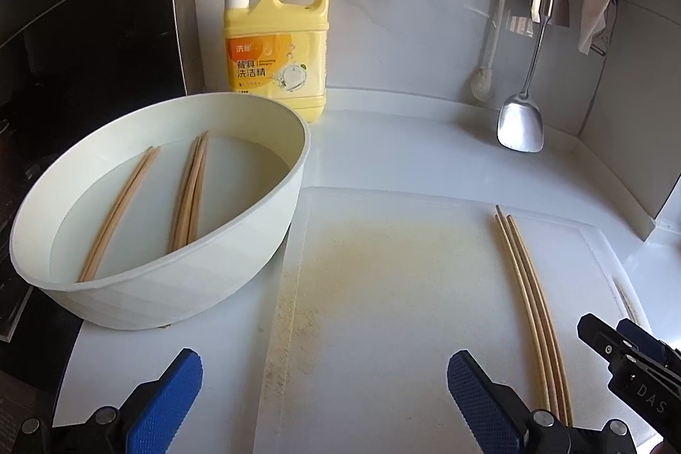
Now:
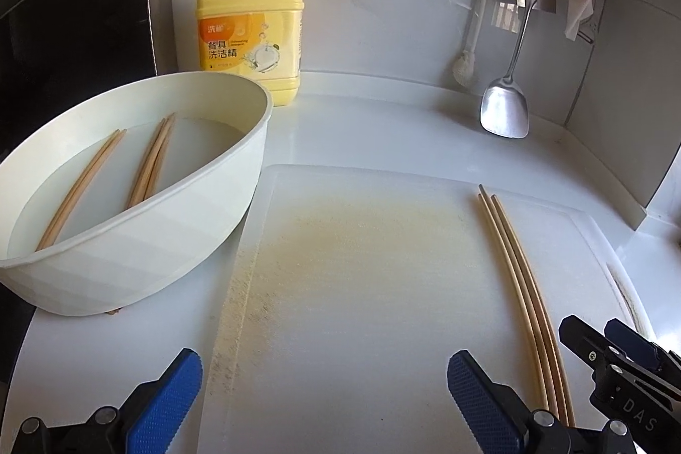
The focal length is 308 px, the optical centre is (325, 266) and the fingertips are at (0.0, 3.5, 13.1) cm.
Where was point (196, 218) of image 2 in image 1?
[248, 246]
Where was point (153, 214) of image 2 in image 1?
[213, 245]
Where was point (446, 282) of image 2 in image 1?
[464, 298]
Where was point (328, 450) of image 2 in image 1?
[363, 443]
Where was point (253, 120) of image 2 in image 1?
[293, 152]
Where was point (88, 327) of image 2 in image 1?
[142, 340]
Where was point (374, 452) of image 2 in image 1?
[400, 444]
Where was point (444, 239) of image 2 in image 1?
[463, 258]
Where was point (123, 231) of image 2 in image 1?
[187, 262]
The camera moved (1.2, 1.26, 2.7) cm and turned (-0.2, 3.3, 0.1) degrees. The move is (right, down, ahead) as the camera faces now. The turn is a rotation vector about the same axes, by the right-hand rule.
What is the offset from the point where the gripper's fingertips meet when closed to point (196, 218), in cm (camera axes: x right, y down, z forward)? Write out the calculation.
Same point in image 1: (248, 246)
Lens distortion: too large to triangulate
Depth by eye ≈ 15.2 cm
Right of the camera ≈ -6.9 cm
Down from the camera ≈ -2.5 cm
From the fingertips = (right, down, depth) - fingertips = (-6.9, -2.5, 15.2) - (0.0, 3.5, 13.1) = (-6.9, -6.0, 2.1) cm
Between the fingers? no
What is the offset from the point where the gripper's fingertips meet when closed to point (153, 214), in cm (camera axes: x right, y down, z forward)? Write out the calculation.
Same point in image 1: (213, 245)
Lens distortion: too large to triangulate
Depth by eye ≈ 12.5 cm
Right of the camera ≈ -8.0 cm
Down from the camera ≈ -2.4 cm
From the fingertips = (right, down, depth) - fingertips = (-8.0, -2.4, 12.5) - (0.0, 3.5, 13.1) = (-8.0, -5.9, -0.6) cm
Between the fingers? no
